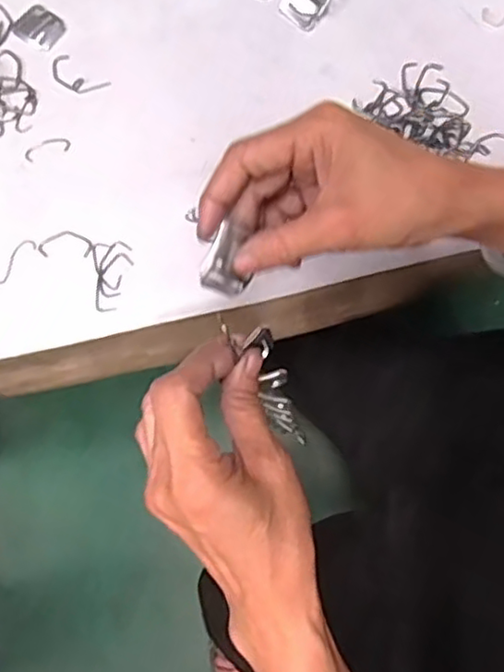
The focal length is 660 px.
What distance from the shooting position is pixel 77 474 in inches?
53.76

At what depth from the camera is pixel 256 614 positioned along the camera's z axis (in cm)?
29.0

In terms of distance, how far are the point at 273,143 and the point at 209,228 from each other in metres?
0.049

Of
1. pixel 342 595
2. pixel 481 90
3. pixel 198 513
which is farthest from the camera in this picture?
pixel 342 595

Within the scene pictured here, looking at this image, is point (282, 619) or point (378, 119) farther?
point (378, 119)

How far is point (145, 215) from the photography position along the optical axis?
480 mm

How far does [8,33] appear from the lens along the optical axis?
0.519 metres

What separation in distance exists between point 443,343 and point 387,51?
26.6 cm

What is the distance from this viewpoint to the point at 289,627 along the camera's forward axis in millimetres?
286

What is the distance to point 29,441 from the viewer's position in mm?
1344

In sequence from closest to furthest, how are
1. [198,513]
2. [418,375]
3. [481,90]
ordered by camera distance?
[198,513], [481,90], [418,375]

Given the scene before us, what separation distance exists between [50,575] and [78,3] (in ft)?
3.461

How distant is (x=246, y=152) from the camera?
0.964 ft

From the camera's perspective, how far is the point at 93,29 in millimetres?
515

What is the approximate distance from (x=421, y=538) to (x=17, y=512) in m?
1.036

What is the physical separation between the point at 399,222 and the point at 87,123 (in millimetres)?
300

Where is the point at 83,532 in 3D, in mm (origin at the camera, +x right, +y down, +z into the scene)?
(-332, 389, 1325)

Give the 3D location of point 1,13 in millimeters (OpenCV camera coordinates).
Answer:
(-193, -249, 521)

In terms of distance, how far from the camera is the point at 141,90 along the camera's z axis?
0.501m

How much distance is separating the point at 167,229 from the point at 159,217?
11mm

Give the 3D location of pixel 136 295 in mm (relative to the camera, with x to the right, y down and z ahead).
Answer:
(-80, -28, 466)

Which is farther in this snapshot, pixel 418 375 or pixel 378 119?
pixel 418 375

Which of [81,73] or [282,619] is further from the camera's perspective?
[81,73]
